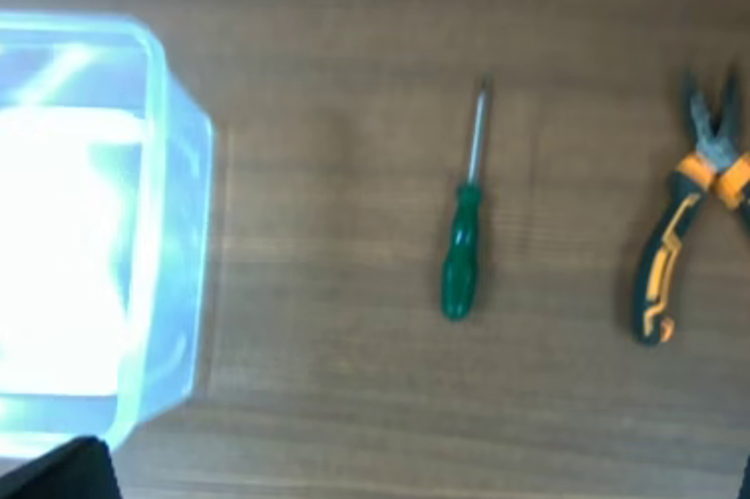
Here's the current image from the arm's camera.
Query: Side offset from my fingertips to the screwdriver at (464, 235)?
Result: 1.7 cm right
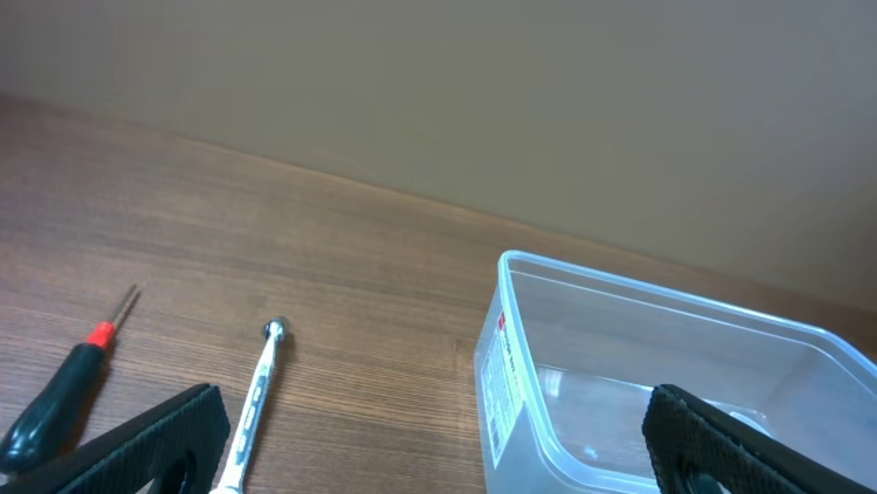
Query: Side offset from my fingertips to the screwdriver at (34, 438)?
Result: 19.3 cm left
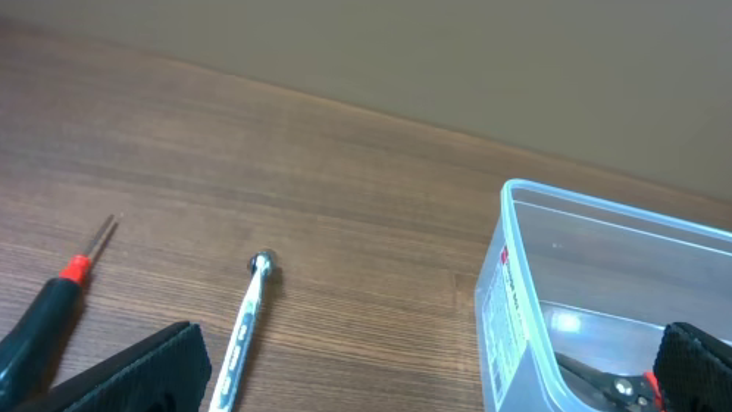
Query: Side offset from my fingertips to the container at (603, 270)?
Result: 13.0 cm right
